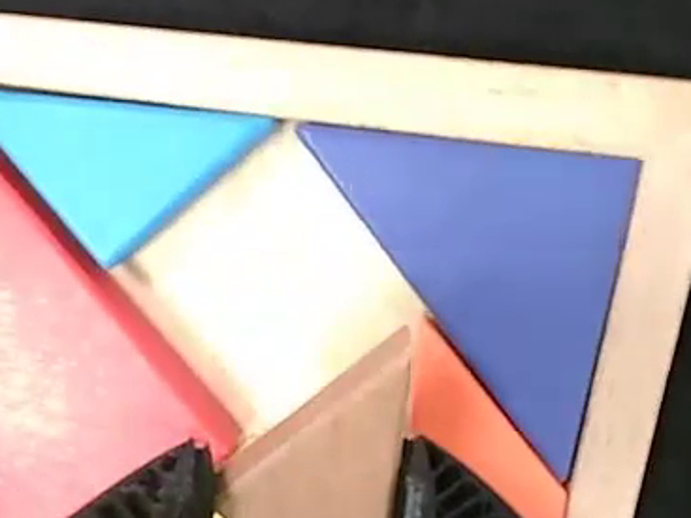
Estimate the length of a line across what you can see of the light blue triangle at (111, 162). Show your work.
Real span ~ 2.5 cm
Edges: (101, 264), (118, 103)
Span in pixels = sqrt((118 - 101)**2 + (264 - 103)**2) = 162 px
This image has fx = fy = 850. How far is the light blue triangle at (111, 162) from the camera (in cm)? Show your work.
Distance = focal length * real span / span in pixels = 850 * 2.5 / 162 = 13.1 cm
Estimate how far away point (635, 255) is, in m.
0.127
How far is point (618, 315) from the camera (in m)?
0.130
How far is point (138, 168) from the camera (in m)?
0.135
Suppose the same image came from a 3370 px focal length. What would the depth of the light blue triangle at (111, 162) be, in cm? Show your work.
Distance = focal length * real span / span in pixels = 3370 * 2.5 / 162 = 52.0 cm
